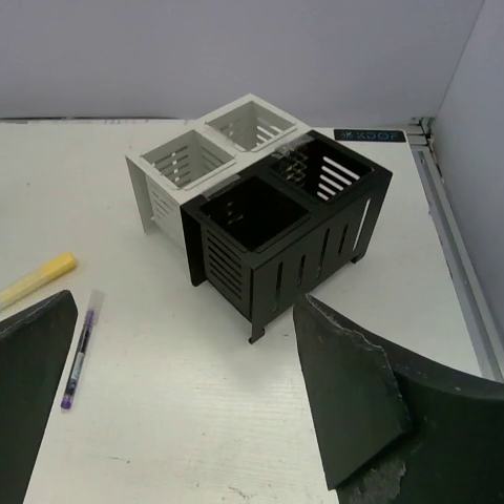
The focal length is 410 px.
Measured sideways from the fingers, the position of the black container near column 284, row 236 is 3.1in right.
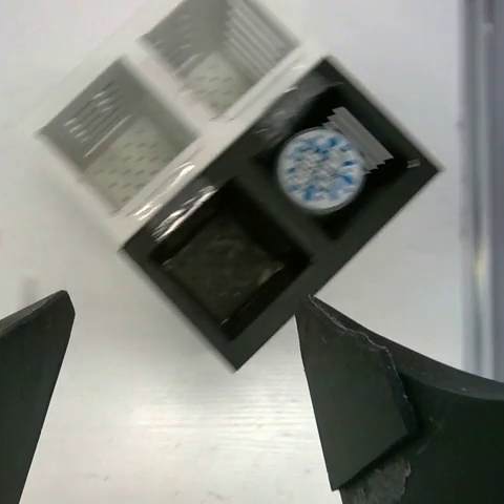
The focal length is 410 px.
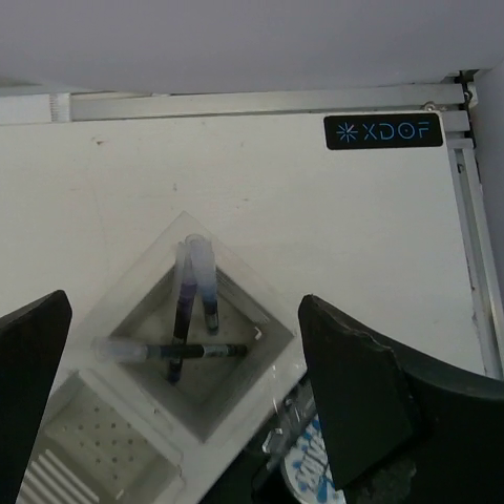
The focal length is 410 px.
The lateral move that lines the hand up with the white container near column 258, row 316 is 1.5in right.
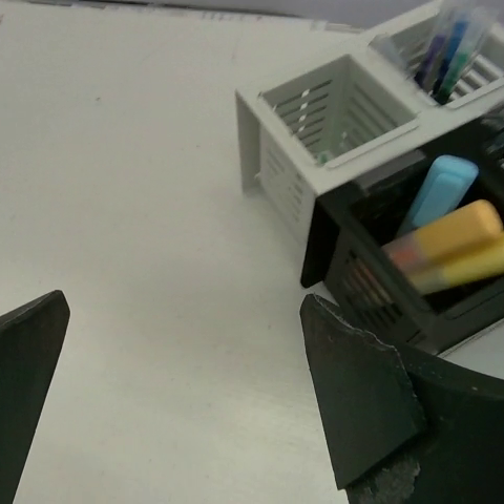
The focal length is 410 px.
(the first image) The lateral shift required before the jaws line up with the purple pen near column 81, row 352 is 4.9in left.
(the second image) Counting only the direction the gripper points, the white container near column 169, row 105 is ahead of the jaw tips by 6.5in.
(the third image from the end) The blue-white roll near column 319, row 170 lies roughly 6.7in from the fingertips.
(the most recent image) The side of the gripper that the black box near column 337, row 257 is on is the right.
